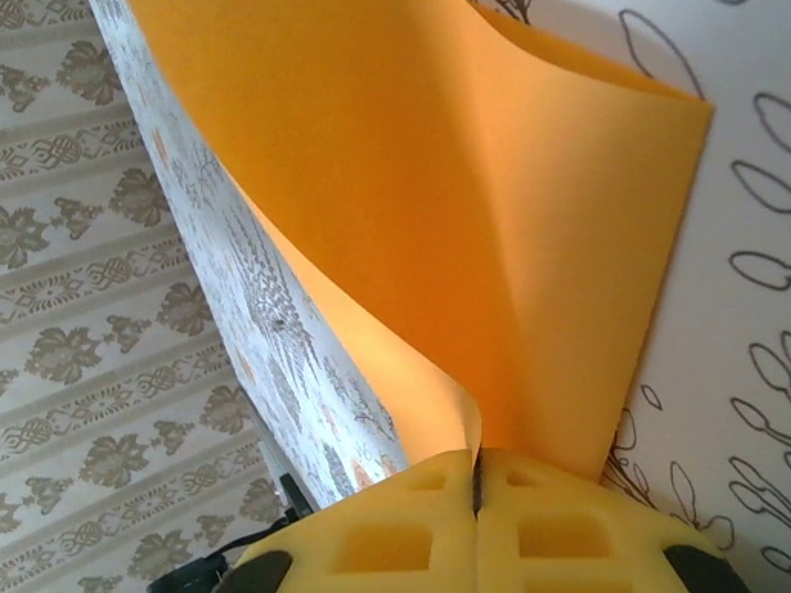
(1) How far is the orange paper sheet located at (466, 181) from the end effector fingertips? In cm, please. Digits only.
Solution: 4.7
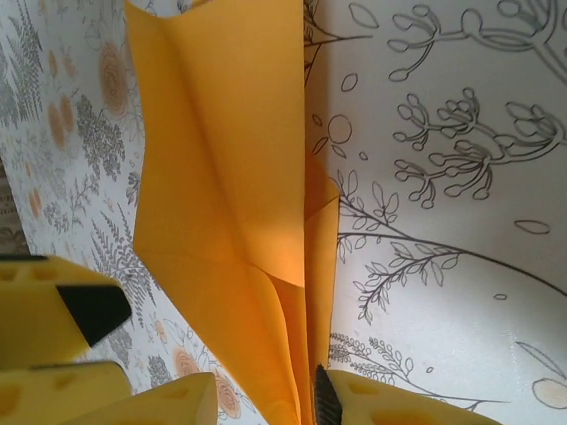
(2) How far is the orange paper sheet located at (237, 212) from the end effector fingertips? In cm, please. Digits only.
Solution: 8.1
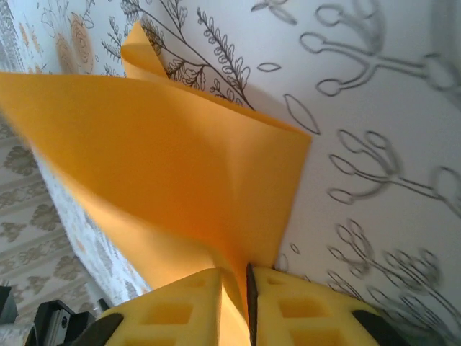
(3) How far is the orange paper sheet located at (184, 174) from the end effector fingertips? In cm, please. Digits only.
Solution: 3.9
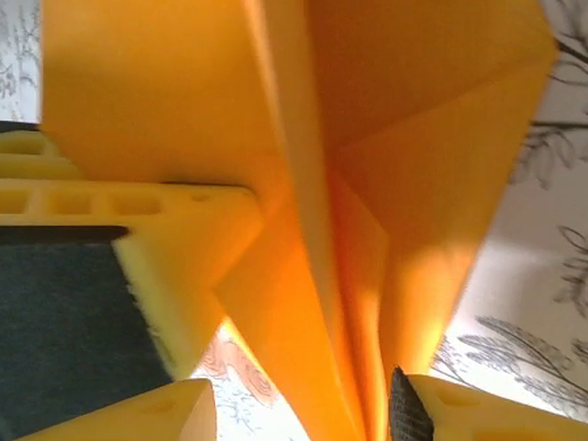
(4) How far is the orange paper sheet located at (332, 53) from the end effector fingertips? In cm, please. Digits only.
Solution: 6.4
